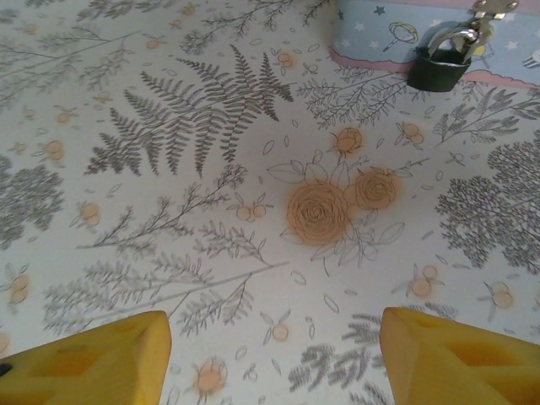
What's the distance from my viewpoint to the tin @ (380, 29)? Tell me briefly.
About 21 centimeters.
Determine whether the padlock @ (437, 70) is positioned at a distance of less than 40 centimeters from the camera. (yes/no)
yes
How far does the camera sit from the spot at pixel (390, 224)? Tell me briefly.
21 centimeters from the camera.
